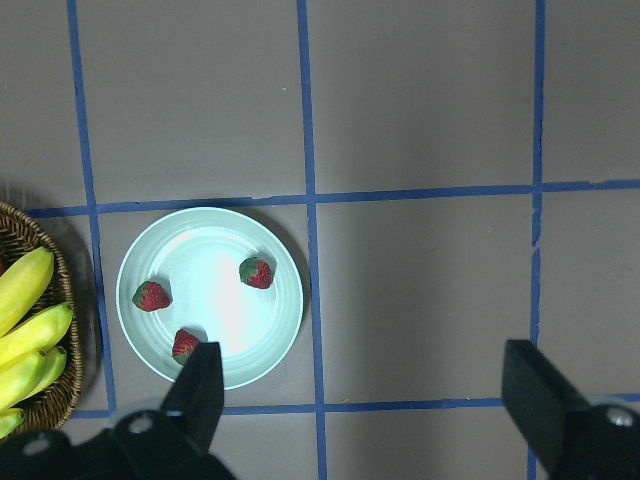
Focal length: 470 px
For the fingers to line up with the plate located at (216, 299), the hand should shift 5.6 in to the left.
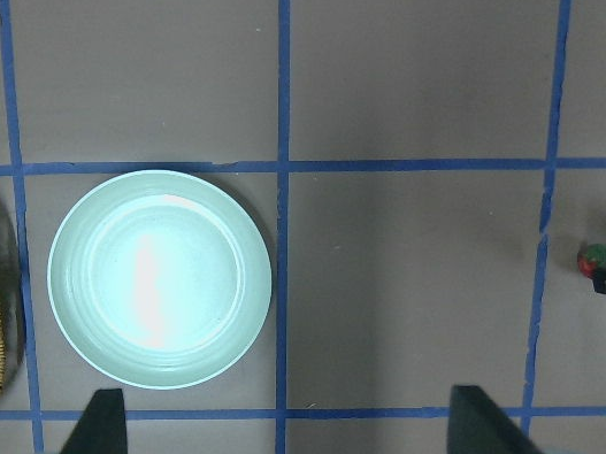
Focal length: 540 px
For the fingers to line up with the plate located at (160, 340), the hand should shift 4.0 in to the left.
